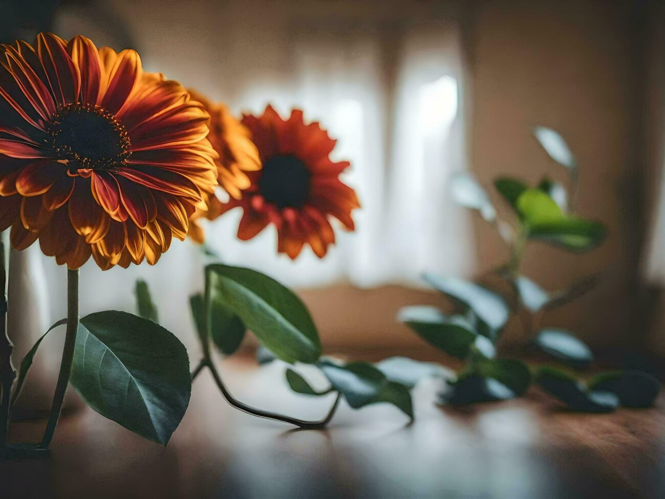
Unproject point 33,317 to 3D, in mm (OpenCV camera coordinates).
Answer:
(-262, 60, 425)

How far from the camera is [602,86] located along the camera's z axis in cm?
114

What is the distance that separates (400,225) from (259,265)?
0.35m

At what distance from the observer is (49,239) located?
10.7 inches

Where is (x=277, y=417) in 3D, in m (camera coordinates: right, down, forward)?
(-0.05, 0.15, 0.45)

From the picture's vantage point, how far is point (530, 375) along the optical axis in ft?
1.88

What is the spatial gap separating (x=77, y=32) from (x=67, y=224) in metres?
0.29

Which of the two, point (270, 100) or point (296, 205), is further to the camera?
point (270, 100)

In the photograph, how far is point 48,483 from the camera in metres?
0.35

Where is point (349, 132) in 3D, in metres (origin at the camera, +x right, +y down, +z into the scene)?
(0.04, -0.28, 1.16)

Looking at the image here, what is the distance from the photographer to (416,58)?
1151mm

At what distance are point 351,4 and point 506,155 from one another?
1.68 feet

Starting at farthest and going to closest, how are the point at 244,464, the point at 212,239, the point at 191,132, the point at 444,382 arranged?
the point at 212,239 → the point at 444,382 → the point at 244,464 → the point at 191,132

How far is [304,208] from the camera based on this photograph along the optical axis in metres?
0.43

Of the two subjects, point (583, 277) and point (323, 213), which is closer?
point (323, 213)

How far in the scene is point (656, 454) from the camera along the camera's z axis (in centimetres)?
44

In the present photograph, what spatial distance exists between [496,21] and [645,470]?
3.48 feet

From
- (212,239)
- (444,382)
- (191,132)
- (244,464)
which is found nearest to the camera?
(191,132)

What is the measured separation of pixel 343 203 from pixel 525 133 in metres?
0.90

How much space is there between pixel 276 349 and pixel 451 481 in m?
0.17

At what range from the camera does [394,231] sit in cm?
118

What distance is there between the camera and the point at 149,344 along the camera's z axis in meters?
0.32

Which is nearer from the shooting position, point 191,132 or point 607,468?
point 191,132
